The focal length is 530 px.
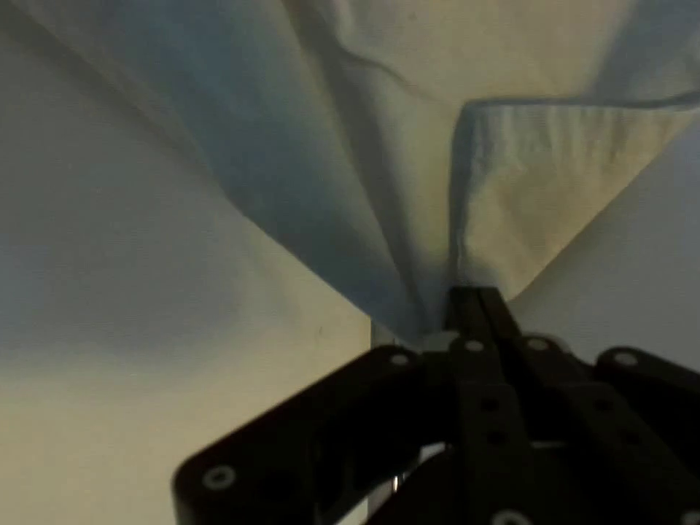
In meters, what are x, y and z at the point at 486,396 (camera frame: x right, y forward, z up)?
(0.025, 0.097, -0.025)

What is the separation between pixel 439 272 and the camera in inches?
7.50

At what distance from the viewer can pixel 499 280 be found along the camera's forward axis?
0.193 m

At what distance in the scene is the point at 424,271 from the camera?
19.0cm

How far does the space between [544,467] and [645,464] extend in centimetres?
1.5

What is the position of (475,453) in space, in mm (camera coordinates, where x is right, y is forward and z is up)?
(19, 81, -29)

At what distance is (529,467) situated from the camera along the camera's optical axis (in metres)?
0.078

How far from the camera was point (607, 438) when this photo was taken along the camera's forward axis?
0.281 feet

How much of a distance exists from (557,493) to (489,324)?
60mm

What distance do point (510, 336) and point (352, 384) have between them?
45 millimetres

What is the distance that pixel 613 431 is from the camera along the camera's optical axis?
87 millimetres

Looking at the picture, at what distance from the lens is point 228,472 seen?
3.41 inches

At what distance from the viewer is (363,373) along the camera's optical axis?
112 mm

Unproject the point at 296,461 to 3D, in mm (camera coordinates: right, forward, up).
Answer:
(-9, 90, -33)

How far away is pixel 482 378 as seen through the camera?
0.105 m
